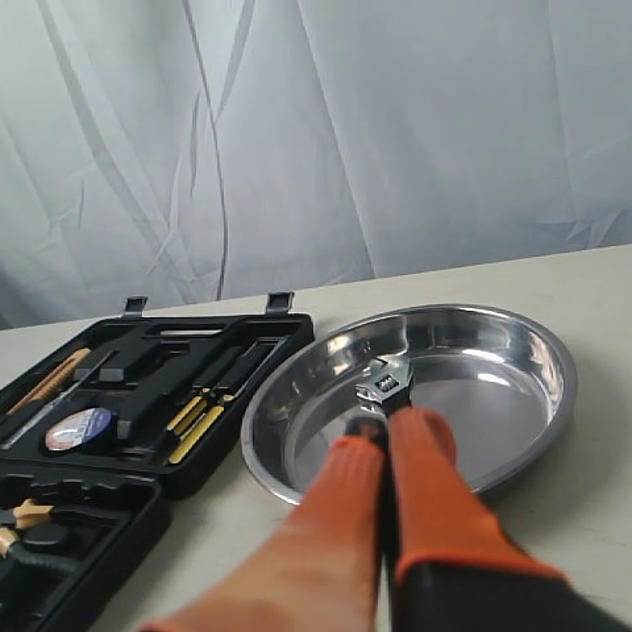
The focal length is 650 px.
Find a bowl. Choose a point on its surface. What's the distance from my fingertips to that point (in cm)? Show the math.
Where the fingertips would meet: pixel (387, 460), depth ≈ 12.0 cm
Bowl: pixel (499, 381), depth ≈ 51.0 cm
Ahead = object depth − fingertip depth = 51.0 − 12.0 = 39.0 cm
Right of the fingertips ≈ 8.6 cm
Down from the fingertips ≈ 4.1 cm
Distance = √(ahead² + right² + down²) = √(39.0² + 8.6² + 4.1²) = 40.1 cm
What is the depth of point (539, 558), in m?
0.36
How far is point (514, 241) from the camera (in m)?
0.76
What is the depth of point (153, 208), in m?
0.81
